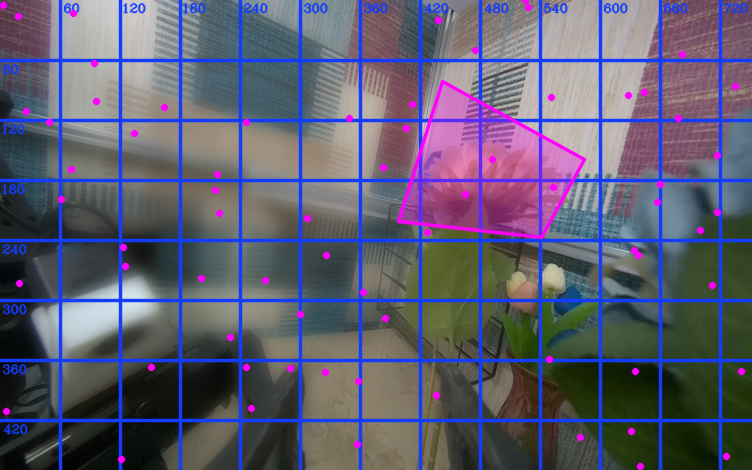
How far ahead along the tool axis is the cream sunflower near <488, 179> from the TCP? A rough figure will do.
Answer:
about 11 cm
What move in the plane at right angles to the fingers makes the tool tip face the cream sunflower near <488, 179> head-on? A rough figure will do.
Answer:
8 cm right, 4 cm up
